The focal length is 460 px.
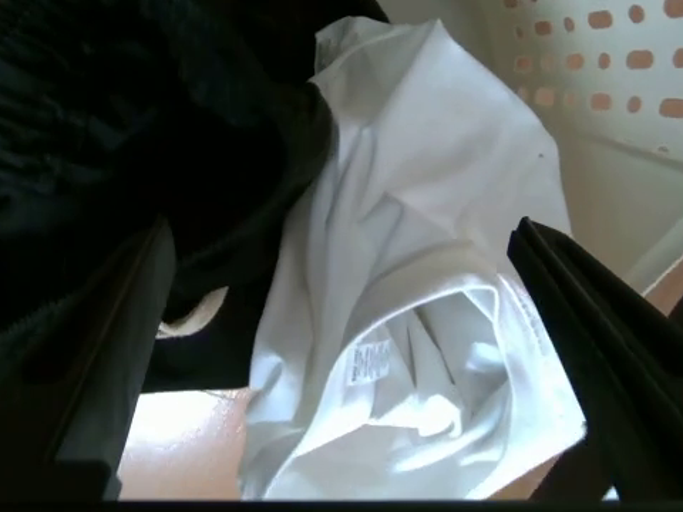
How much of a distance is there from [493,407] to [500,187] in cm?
13.7

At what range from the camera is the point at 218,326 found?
0.247 m

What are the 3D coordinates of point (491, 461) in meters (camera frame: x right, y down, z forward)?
(0.090, 0.124, 0.284)

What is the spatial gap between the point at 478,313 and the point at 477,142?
0.108 m

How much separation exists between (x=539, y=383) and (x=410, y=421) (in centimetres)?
8.0

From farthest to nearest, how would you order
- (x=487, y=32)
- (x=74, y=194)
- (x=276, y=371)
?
(x=487, y=32) → (x=276, y=371) → (x=74, y=194)

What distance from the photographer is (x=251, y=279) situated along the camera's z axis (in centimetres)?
26.1

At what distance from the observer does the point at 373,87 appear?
301mm

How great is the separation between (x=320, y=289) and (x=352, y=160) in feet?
0.271

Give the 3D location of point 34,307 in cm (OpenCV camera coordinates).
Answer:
(-14.1, 2.4, 20.3)

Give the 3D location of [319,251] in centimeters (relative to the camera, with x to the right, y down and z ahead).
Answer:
(-1.3, -0.3, 27.1)

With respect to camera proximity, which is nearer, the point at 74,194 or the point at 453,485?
the point at 74,194

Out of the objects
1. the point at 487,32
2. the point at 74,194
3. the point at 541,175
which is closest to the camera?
the point at 74,194

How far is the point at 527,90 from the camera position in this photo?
449mm

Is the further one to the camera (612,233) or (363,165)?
(612,233)

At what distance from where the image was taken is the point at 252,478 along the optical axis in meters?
0.278

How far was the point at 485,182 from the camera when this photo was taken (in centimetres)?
29.8

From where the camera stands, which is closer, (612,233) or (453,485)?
(453,485)

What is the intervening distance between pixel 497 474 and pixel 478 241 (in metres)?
0.141

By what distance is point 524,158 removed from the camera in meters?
0.313

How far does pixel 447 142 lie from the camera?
0.293 m

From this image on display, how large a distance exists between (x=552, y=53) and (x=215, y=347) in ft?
1.266

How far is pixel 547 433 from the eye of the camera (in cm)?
27.7
